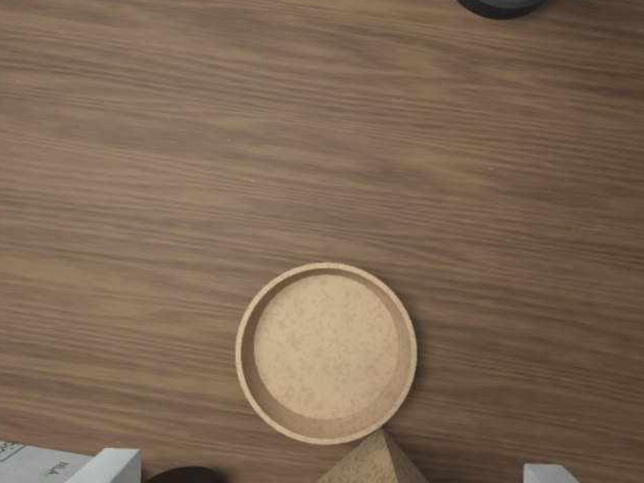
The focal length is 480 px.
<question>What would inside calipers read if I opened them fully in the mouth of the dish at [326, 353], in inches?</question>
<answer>4.5</answer>
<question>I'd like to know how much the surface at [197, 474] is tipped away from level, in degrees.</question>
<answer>90</answer>
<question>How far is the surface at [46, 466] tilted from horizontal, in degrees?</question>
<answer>90</answer>
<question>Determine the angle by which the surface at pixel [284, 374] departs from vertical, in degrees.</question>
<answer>90</answer>
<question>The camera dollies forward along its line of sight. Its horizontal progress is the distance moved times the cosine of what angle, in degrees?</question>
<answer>90</answer>
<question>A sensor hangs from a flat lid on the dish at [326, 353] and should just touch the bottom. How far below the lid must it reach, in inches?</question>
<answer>0.8</answer>
